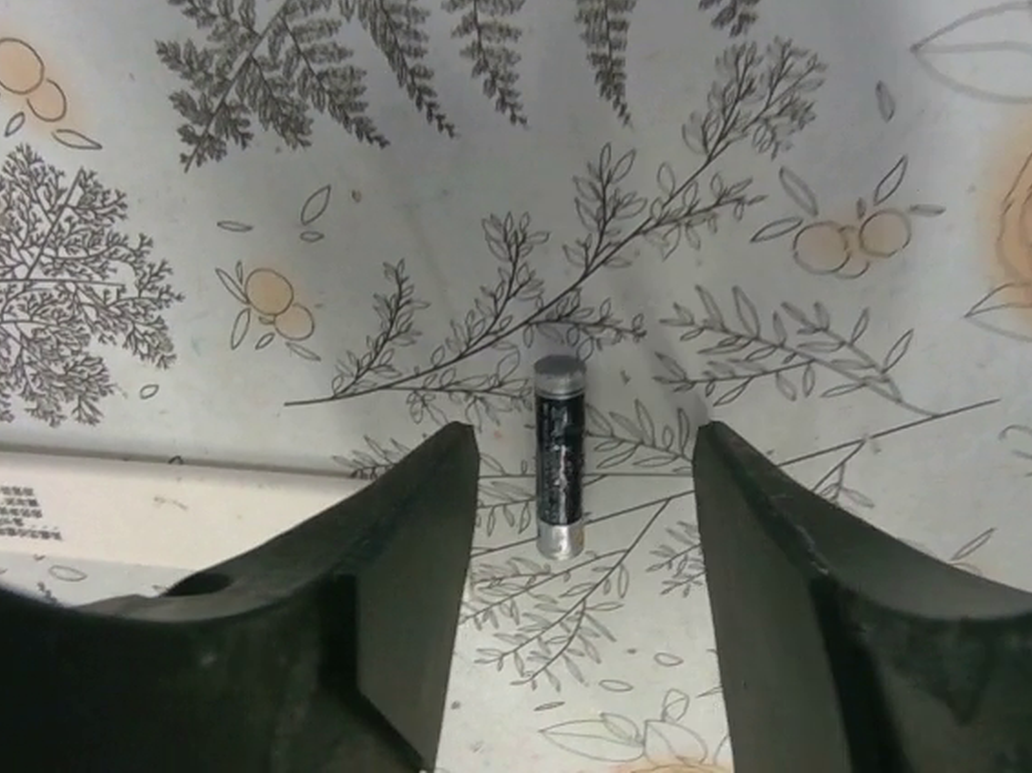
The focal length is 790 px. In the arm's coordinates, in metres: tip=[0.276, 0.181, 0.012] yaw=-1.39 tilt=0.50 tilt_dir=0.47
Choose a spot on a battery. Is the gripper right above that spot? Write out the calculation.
Battery: at (557, 371)
Going straight down, the gripper lands at: (589, 428)
Offset right in the image ≈ -0.006 m
Offset up in the image ≈ 0.013 m
Image right, in the arm's axes = (cos(yaw), sin(yaw)) = (cos(-1.39), sin(-1.39)) = (0.180, -0.984)
Image up, in the arm's axes = (-sin(yaw), cos(yaw)) = (0.984, 0.180)
Move = offset right × image right + offset up × image up = -0.006 × (0.180, -0.984) + 0.013 × (0.984, 0.180) = (0.012, 0.008) m
Goal = tip + move = (0.276, 0.181) + (0.012, 0.008) = (0.288, 0.189) m
Distance to move = √(0.012² + 0.008²) = 0.014 m
Lined up (within 0.02 m)? 0.014 < 0.02, so yes
